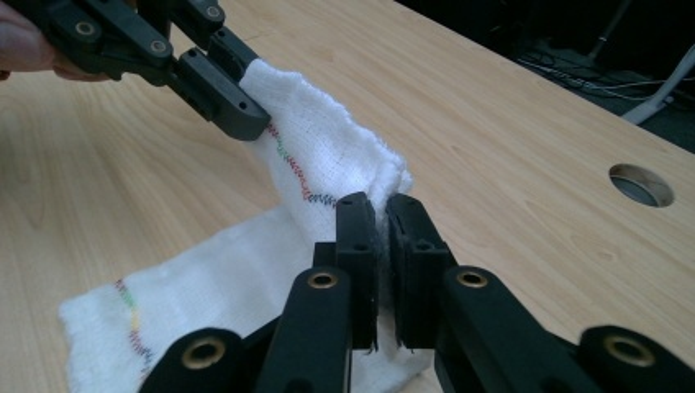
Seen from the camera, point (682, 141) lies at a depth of 58in.
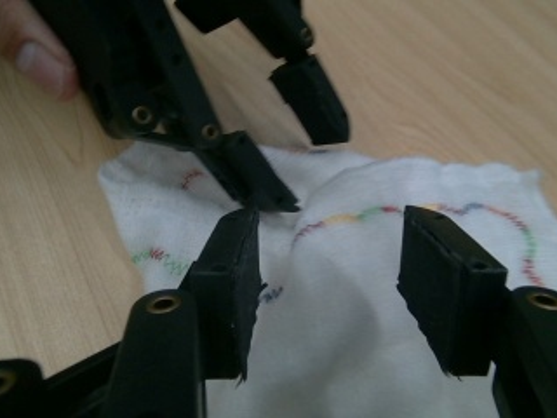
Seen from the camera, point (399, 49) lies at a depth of 9in.
